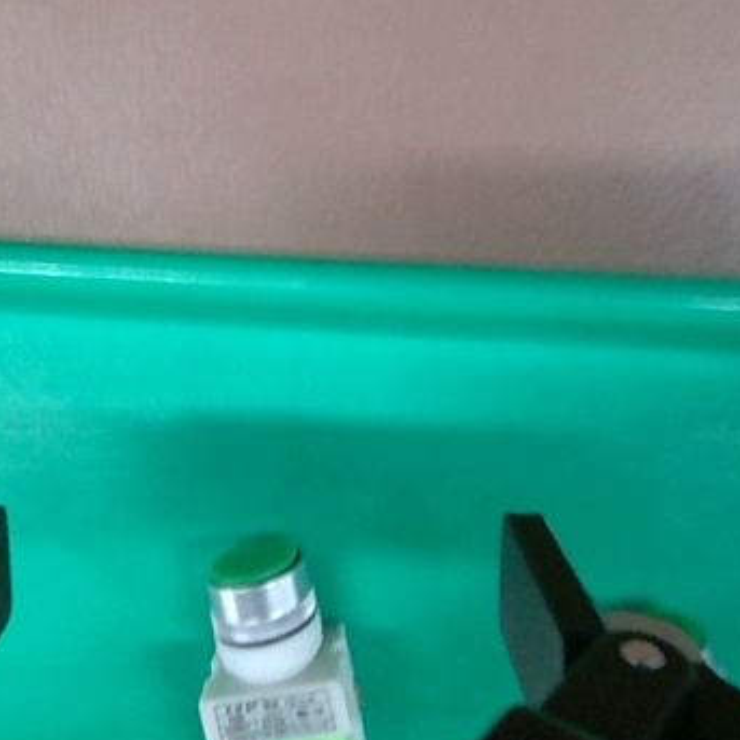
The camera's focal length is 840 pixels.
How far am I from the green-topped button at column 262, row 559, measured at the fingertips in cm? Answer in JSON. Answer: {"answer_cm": 5.6}
